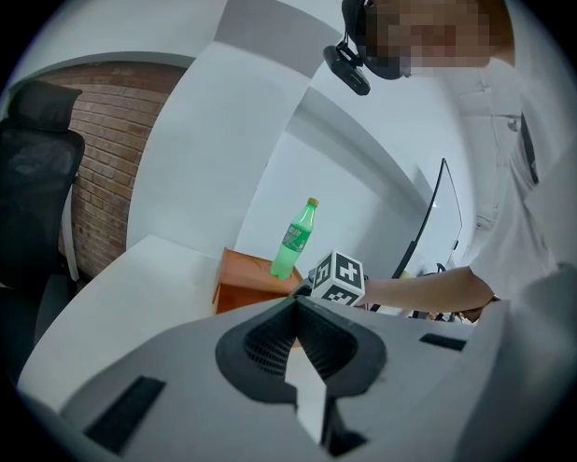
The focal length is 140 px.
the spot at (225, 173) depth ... 15.4 inches
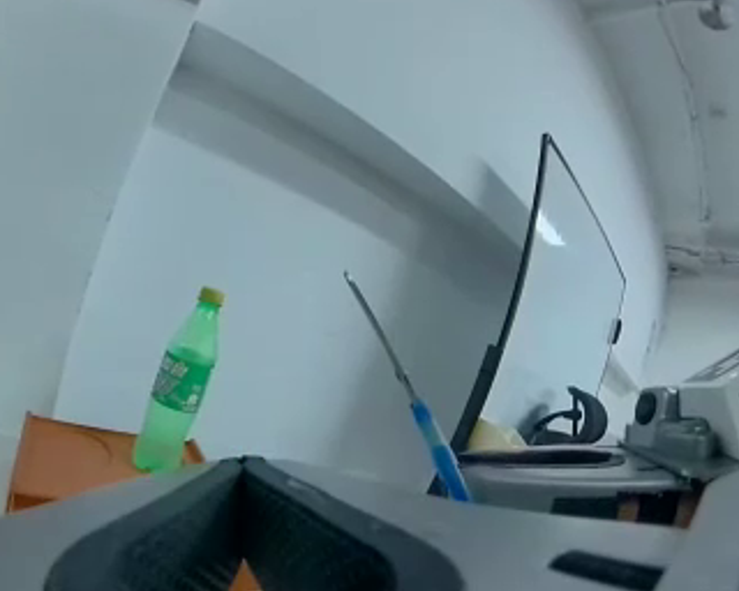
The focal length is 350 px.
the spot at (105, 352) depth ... 20.8 inches
